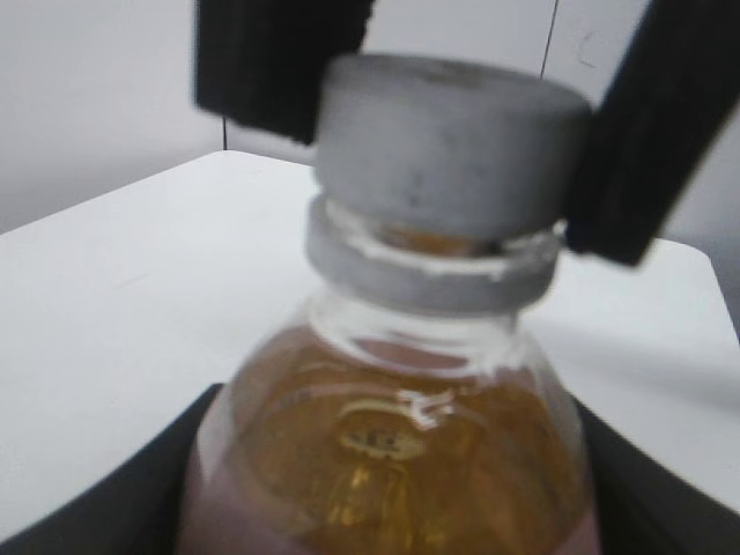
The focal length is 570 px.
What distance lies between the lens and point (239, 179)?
24.95 inches

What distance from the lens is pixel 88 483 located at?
0.836 feet

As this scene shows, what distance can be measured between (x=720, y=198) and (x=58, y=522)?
64.9cm

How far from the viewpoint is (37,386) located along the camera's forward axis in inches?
12.01

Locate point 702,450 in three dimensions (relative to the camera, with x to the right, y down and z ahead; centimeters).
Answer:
(18.1, 10.4, 31.2)

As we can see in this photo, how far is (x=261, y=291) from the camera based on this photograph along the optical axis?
0.419 m

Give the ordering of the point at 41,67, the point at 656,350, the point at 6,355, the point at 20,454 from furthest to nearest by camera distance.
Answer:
the point at 41,67, the point at 656,350, the point at 6,355, the point at 20,454

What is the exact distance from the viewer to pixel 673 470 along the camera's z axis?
29.6cm

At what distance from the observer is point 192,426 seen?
0.323 feet

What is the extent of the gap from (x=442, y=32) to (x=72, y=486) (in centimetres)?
52.8

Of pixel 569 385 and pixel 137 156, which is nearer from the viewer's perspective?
pixel 569 385

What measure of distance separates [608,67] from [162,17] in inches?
18.39

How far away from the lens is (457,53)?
24.10 inches

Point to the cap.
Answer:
(445,132)

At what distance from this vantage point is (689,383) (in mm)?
367

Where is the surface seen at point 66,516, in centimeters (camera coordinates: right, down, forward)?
(-3.9, 3.3, 7.4)

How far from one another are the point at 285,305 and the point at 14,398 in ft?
0.554

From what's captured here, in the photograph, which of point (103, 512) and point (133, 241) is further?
point (133, 241)
